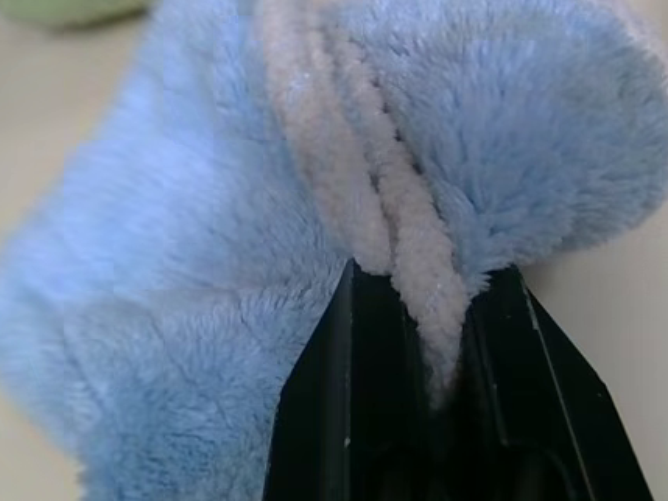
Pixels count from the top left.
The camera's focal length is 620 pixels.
Q: is the whitish stitched edging at [365, 176] more distant from the lens than the surface at [153, 260]
A: No B: Yes
A: A
Q: what is distance of the surface at [159, 386] to the camera
A: 167mm B: 292mm C: 95mm
A: C
Q: Estimate the camera's range to the surface at [175, 332].
A: 315mm B: 99mm C: 177mm
A: B
Q: Of the surface at [413, 0] and the surface at [368, 355], which has the smaller depth?
A: the surface at [368, 355] B: the surface at [413, 0]
A: A
Q: Estimate the camera's range to the surface at [413, 341].
A: 19mm B: 10mm C: 36mm D: 67mm
A: D
Q: What's the distance to the surface at [301, 431] from the camera position?
A: 120mm B: 63mm
A: B
Q: Estimate the true distance between the surface at [301, 431] and the whitish stitched edging at [365, 176].
A: 32mm B: 56mm
A: A
